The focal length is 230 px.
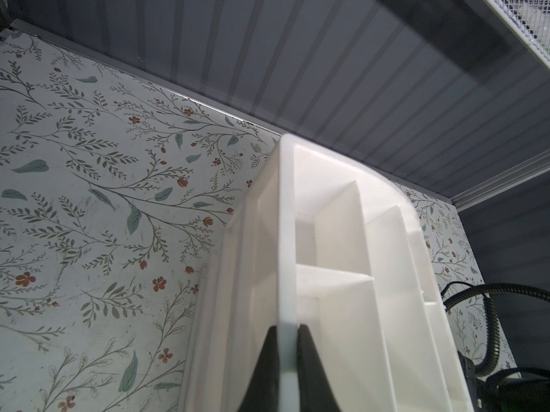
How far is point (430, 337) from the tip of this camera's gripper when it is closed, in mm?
129

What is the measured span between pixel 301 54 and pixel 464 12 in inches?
10.76

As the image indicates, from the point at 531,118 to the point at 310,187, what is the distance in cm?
69.5

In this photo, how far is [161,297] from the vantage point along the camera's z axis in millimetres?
307

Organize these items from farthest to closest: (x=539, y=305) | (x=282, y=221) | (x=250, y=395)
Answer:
(x=539, y=305) → (x=282, y=221) → (x=250, y=395)

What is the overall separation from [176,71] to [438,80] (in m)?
0.537

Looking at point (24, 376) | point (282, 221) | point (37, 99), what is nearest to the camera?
point (282, 221)

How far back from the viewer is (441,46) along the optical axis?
16.04 inches

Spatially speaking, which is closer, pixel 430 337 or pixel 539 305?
pixel 430 337

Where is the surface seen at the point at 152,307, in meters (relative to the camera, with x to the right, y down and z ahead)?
(-0.154, 0.120, 0.299)

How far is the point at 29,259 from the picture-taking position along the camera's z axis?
273 mm

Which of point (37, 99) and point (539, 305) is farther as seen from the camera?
point (539, 305)

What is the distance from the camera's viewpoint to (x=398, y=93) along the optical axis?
488mm

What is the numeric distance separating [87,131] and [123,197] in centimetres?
11.5

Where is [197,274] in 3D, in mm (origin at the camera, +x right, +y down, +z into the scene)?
(-110, 93, 337)

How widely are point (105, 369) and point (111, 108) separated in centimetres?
35.2

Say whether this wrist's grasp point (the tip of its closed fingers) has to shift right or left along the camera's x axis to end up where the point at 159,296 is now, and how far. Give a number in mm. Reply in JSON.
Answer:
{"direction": "left", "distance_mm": 154}

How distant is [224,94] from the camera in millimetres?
511

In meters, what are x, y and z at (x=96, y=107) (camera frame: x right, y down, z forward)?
(-0.283, -0.146, 0.381)

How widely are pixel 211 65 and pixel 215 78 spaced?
0.086 ft

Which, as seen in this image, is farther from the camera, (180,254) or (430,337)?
(180,254)

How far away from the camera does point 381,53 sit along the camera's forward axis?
42.4cm

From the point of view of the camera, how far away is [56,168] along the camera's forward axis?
1.057 feet

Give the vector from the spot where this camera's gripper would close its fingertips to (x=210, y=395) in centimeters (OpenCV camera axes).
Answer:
(-5.3, 8.1, 7.8)

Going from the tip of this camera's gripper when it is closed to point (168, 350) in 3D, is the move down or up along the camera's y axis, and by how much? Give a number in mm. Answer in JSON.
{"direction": "down", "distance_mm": 114}

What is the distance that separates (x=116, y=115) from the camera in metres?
0.389

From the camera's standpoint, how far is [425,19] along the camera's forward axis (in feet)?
1.234
